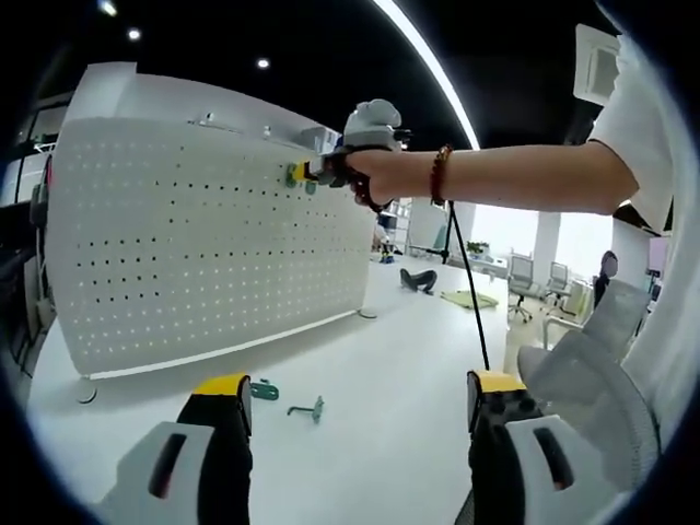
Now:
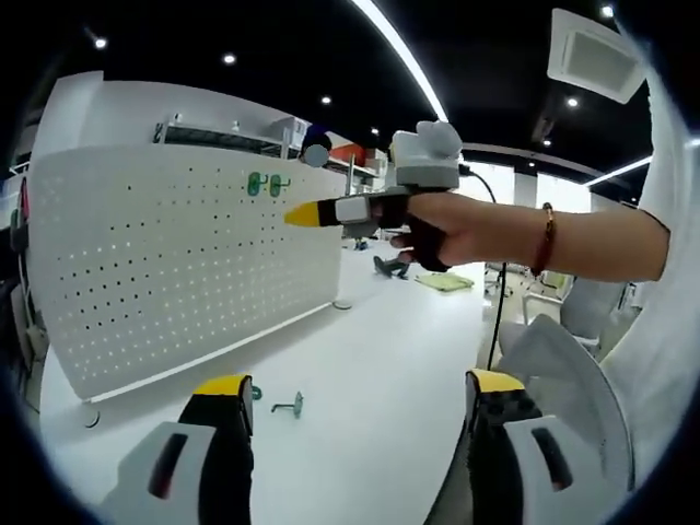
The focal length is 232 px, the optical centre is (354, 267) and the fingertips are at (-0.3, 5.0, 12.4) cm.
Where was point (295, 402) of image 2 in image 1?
[315, 406]
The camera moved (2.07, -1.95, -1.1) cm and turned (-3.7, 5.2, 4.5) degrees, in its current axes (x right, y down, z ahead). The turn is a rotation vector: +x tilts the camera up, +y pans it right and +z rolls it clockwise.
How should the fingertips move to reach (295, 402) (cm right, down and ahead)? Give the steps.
In image 1: (315, 406)
Lens distortion: too large to triangulate
Depth ≈ 27.5 cm
Right of the camera ≈ -8.2 cm
Down from the camera ≈ 18.6 cm
Offset = (right, down, depth) − fingertips = (-8.2, 18.6, 27.5) − (-0.3, 5.0, 12.4) = (-7.9, 13.6, 15.1) cm
Would closing now pinch that exact spot? no
